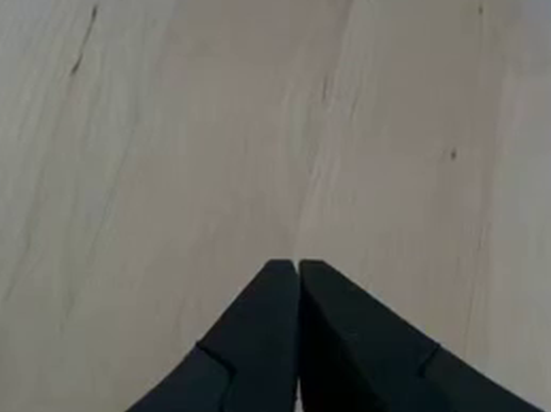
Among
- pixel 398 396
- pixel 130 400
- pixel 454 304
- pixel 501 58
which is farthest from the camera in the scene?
pixel 501 58

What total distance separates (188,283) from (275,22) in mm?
76

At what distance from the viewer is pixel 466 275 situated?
0.177m

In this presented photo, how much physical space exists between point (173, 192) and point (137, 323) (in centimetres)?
3.3

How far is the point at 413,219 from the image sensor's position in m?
0.179

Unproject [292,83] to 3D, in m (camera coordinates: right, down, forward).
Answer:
(0.004, -0.033, 0.183)

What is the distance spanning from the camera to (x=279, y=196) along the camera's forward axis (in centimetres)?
17.4

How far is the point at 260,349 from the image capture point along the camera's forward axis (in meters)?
0.075

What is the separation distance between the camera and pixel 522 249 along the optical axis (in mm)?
182

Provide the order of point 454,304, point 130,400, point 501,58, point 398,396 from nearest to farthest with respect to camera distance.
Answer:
point 398,396
point 130,400
point 454,304
point 501,58

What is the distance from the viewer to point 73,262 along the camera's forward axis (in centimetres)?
15.9

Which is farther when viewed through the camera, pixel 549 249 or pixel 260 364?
pixel 549 249

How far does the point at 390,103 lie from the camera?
0.614 feet

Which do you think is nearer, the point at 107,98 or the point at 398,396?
the point at 398,396

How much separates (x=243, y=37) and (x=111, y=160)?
5.0 centimetres

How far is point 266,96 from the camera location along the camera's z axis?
181mm

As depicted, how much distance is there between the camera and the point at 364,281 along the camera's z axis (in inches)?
6.77

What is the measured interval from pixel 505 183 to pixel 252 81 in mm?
72

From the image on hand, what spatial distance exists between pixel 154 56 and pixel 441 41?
0.081 metres

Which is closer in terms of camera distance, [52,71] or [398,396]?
[398,396]

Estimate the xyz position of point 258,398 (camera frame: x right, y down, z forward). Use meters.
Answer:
(-0.002, 0.018, 0.064)

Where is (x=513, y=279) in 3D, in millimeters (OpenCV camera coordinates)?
(60, 18, 179)
